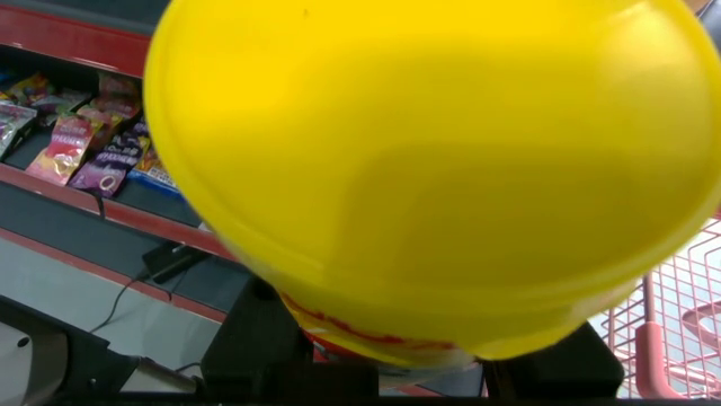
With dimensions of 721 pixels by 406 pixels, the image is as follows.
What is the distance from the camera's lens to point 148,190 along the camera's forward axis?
2.488ft

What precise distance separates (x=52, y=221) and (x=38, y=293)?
0.778ft

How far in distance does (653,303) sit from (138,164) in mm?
896

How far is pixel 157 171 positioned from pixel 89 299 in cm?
71.8

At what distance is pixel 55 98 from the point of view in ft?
3.045

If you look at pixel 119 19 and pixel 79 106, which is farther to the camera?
pixel 79 106

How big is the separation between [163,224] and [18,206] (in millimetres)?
962

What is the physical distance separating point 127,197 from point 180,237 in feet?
0.466

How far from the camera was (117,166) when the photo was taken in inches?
30.89

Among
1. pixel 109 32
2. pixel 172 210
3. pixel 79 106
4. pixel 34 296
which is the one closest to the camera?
pixel 109 32

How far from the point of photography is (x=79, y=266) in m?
1.225

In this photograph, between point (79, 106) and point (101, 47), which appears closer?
point (101, 47)

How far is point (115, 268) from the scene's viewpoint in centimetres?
113.7

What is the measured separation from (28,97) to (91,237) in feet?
1.536

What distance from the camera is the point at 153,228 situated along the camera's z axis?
74.7 cm

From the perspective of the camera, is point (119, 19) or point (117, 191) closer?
point (119, 19)

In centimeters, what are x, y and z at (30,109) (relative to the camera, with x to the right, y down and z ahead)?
(-77.3, -22.1, 87.3)

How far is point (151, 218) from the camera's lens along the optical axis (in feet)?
2.410

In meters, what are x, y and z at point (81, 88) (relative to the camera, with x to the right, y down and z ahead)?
(-0.708, -0.295, 0.945)

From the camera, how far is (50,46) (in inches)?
15.04

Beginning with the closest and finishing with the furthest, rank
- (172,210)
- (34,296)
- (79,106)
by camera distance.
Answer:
(172,210) → (79,106) → (34,296)

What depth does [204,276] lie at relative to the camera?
3.540ft

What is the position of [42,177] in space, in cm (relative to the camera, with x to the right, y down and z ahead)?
(-67.6, -5.5, 79.0)
